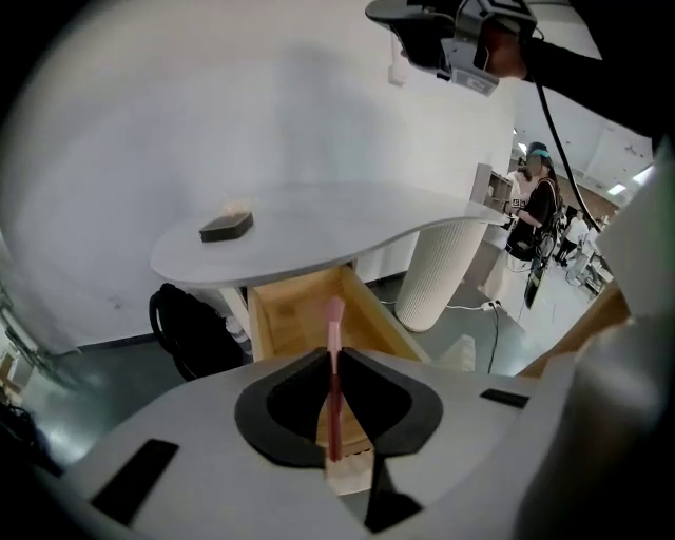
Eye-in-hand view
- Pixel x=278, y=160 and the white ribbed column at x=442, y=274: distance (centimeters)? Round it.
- Looks like 85 cm.
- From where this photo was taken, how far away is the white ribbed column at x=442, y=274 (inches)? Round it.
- 25 in or so.
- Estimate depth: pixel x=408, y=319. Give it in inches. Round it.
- 34 in.
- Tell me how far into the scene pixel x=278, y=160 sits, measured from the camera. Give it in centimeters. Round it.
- Roughly 54 cm from the viewpoint.
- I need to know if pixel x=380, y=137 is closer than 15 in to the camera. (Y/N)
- N
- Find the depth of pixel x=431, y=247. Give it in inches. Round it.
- Its depth is about 25 in.
